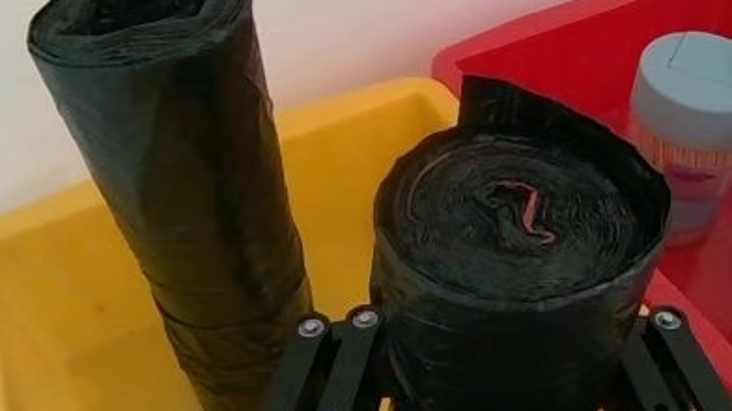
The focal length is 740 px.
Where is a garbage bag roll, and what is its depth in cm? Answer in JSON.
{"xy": [510, 247], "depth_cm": 11.7}
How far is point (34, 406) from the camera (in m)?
0.22
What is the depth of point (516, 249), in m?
0.12
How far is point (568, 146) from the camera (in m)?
0.14
